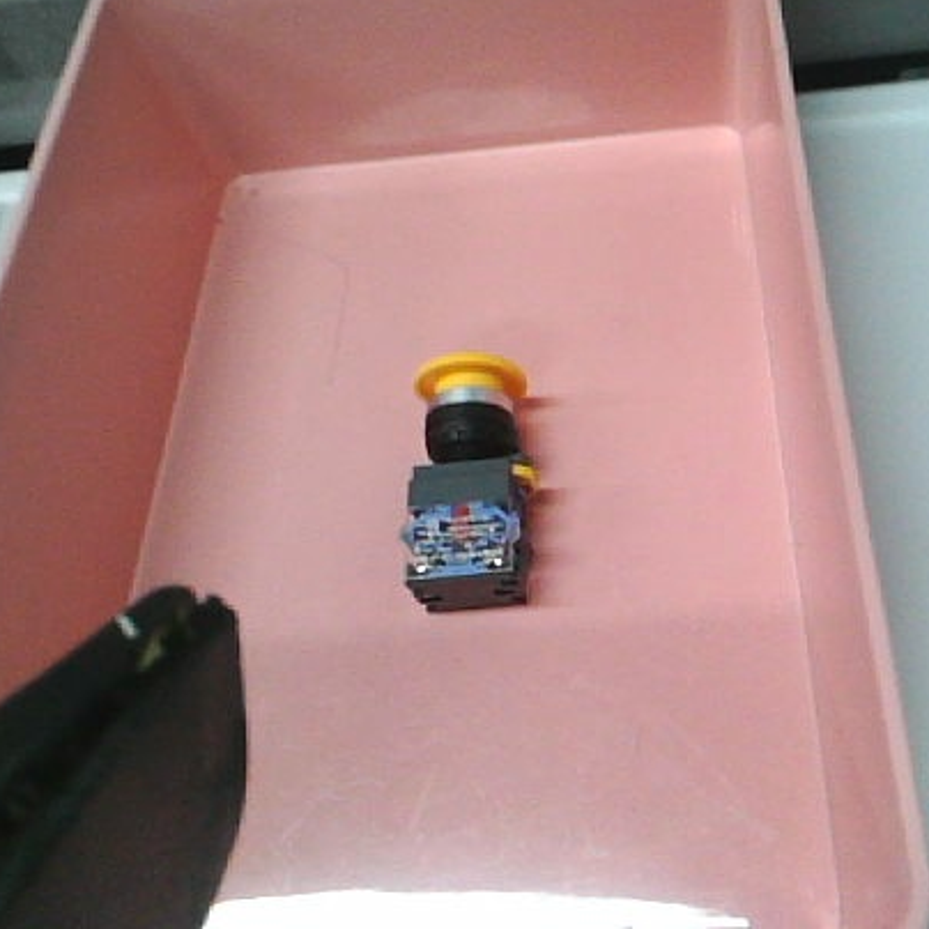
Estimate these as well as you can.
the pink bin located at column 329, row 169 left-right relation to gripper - Left.
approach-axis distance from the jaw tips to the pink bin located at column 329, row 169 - 371 millimetres.
